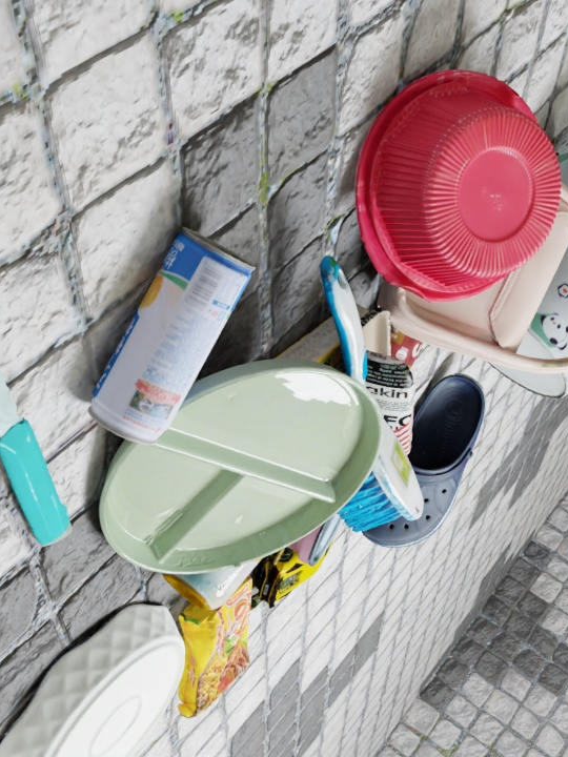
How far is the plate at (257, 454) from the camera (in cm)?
74.7
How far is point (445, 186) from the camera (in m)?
0.752
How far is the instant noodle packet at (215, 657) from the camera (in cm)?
97.3
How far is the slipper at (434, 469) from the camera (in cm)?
124.5
